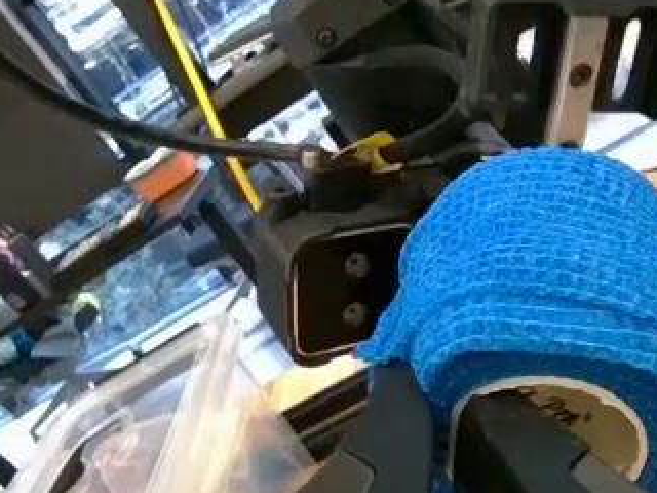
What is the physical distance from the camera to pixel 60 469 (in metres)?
0.476

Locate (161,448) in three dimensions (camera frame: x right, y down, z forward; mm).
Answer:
(-106, 129, 422)

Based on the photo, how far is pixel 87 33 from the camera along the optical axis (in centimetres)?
309.3

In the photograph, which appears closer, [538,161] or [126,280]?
[538,161]

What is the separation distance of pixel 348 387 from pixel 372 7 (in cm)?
42.9

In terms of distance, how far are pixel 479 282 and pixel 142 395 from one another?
0.463m

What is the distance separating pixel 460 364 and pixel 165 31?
0.809 meters

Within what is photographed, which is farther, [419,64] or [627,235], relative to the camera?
[419,64]

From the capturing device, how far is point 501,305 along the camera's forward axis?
92mm

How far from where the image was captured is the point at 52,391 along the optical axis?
3.544 metres

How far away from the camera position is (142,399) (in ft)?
1.665

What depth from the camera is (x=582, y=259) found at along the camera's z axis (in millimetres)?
97

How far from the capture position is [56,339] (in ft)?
11.433

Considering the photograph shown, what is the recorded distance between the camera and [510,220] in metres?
0.105

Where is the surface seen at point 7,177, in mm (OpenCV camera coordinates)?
(-1550, -328, 3309)

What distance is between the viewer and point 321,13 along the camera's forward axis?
0.817 feet

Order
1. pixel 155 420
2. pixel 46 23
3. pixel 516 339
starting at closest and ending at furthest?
pixel 516 339 → pixel 155 420 → pixel 46 23

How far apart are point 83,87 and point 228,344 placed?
2.884 meters

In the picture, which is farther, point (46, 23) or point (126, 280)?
point (126, 280)

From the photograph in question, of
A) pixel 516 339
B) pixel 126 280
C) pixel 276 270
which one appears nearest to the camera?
pixel 516 339

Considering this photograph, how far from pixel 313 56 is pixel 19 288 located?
1.975 metres

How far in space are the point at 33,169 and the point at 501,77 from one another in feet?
11.254

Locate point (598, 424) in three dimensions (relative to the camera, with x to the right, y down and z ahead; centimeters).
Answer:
(3.9, 2.6, 9.2)
